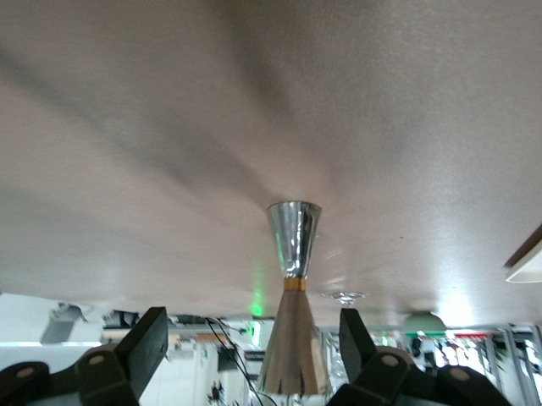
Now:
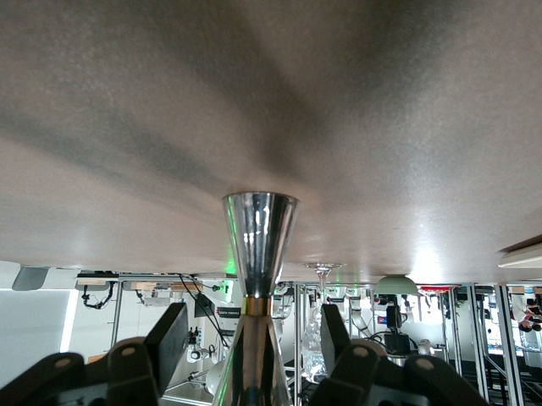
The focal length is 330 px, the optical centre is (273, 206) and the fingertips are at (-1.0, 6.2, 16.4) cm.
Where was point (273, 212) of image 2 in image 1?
[303, 216]
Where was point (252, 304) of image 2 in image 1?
[291, 286]
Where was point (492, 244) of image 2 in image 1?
[501, 251]
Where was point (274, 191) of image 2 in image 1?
[303, 200]
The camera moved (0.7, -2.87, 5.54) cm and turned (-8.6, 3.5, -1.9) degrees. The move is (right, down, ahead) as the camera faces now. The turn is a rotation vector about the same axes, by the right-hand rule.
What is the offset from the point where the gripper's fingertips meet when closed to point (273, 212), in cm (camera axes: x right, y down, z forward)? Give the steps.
In image 1: (303, 216)
Lens distortion: small
With the camera's turn undone = (303, 216) rotated by (8.6, -3.5, 1.9) degrees = (283, 167)
Disparity in y = 167 - 212 = -45 px
Pixels from centre = 167 - 206 = -39 px
Depth = (focal length * move down - pixels from centre * move ahead) / disparity = (330 * (-2.87) - (-39) * 5.54) / (-45) = (-947.1 - (-216.06)) / (-45) = -731.04 / (-45) = 16.2 cm
Right of the camera = (x - centre x) * depth / focal length = (273 - 273) * 16.2 / 330 = 0.0 cm
Down from the camera = (y - centre y) * depth / focal length = (212 - 206) * 16.2 / 330 = 0.3 cm
Offset = (right, down, depth) - fingertips = (0.0, 0.3, 16.2) - (-1.0, 6.2, 16.4) = (1.0, -5.9, -0.2) cm
Is that point where the fingertips would close? no
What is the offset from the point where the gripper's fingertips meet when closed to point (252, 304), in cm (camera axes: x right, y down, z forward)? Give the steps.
In image 1: (291, 286)
Lens distortion: small
With the camera's turn undone = (291, 286) rotated by (8.6, -3.5, 1.9) degrees = (269, 235)
Disparity in y = 235 - 304 = -69 px
Pixels from centre = 235 - 206 = 29 px
Depth = (focal length * move down - pixels from centre * move ahead) / disparity = (330 * (-2.87) - 29 * 5.54) / (-69) = (-947.1 - 160.66) / (-69) = -1107.76 / (-69) = 16.1 cm
Right of the camera = (x - centre x) * depth / focal length = (252 - 273) * 16.1 / 330 = -1.0 cm
Down from the camera = (y - centre y) * depth / focal length = (304 - 206) * 16.1 / 330 = 4.8 cm
Offset = (right, down, depth) - fingertips = (-1.0, 4.8, 16.1) - (-1.0, 6.2, 16.4) = (0.0, -1.4, -0.3) cm
Is that point where the fingertips would close? maybe
